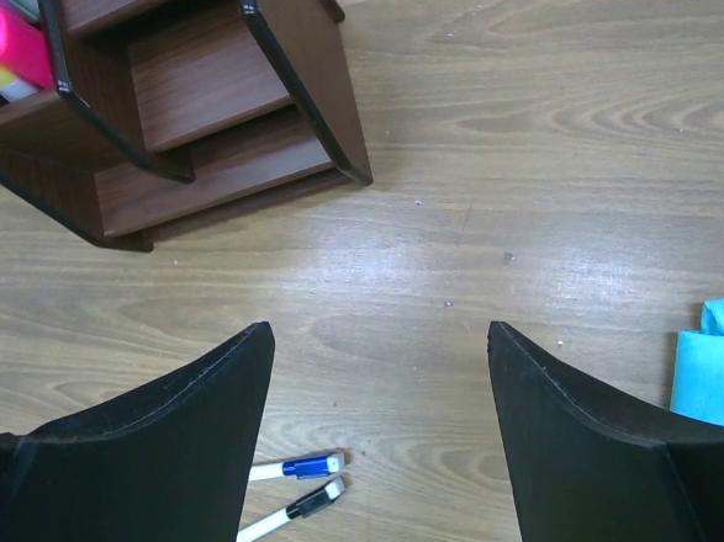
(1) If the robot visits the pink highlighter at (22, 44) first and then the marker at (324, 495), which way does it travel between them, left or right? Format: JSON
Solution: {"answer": "right"}
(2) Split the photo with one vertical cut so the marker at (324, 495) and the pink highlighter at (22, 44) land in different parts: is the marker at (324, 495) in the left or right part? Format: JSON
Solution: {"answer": "right"}
